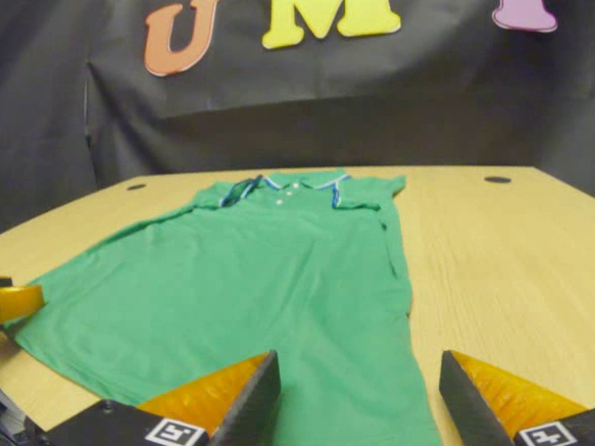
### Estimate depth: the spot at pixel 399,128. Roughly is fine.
69 cm

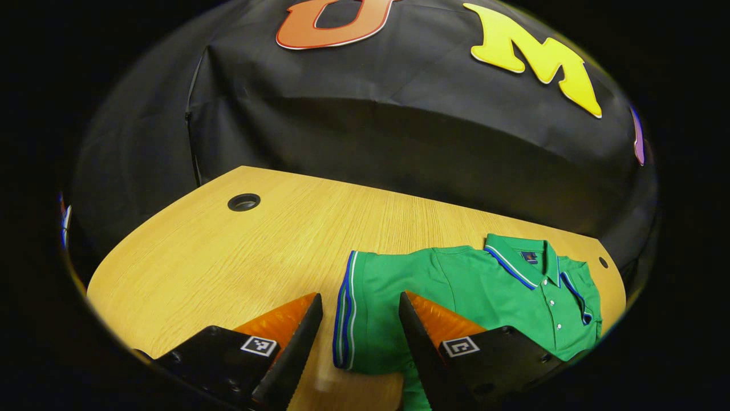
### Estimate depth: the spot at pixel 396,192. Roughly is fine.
36 cm

